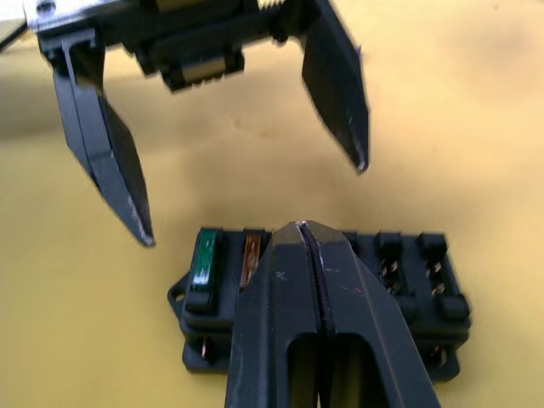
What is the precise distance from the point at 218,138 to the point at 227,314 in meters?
0.114

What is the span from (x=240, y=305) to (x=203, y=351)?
5.9cm

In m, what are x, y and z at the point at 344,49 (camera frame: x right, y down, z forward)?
(0.026, -0.056, 0.120)

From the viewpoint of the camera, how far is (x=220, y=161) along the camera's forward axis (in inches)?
7.15

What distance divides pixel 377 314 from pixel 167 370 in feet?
0.285

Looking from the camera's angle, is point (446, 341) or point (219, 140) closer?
point (446, 341)

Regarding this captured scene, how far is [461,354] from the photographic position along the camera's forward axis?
121 mm

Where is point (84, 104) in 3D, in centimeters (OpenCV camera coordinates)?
(-5.9, -3.2, 10.4)

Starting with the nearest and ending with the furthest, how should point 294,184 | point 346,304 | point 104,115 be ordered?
point 346,304 < point 104,115 < point 294,184

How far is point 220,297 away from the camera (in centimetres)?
11.1

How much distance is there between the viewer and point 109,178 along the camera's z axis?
101 mm

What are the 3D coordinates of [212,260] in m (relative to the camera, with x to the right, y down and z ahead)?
(-0.020, 0.018, 0.115)

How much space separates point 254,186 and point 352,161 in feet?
0.196

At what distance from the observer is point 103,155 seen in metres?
0.101

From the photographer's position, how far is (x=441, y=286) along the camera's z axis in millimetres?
119

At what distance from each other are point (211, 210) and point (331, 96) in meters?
0.074

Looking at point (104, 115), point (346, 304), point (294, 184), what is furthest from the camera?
point (294, 184)

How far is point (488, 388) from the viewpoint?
0.113 metres

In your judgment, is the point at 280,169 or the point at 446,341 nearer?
the point at 446,341

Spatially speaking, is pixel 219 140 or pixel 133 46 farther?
pixel 219 140

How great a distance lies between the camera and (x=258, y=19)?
0.129 m

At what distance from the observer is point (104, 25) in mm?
111
